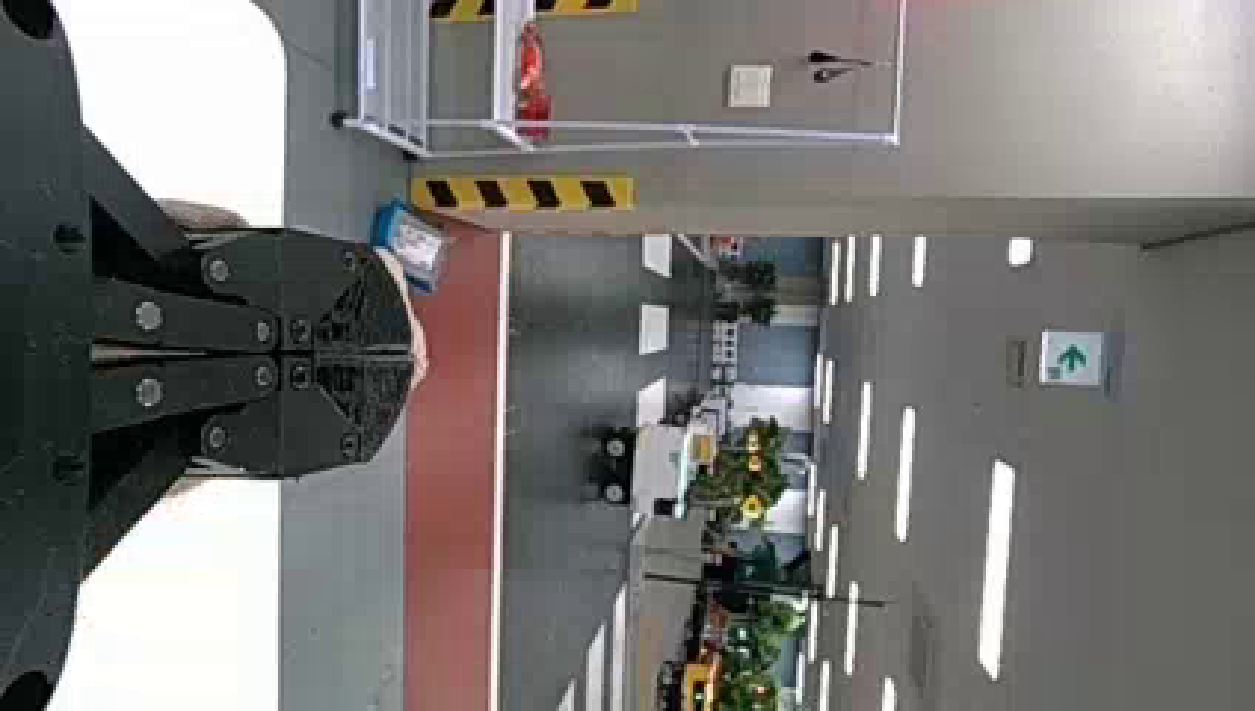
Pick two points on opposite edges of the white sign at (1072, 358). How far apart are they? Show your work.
Real span ≈ 21.1 cm
Edge pixels: (1072, 333), (1072, 383)
Span in the image = 383 - 333 = 50 px
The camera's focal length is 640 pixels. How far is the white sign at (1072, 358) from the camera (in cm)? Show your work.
Distance = focal length × real span / span in the image = 640 × 21.1 / 50 = 270.1 cm
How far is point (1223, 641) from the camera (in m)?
1.993
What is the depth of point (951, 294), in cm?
498.7
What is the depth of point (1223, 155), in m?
1.729
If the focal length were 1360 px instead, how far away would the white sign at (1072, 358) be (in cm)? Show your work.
Distance = focal length × real span / span in the image = 1360 × 21.1 / 50 = 573.9 cm
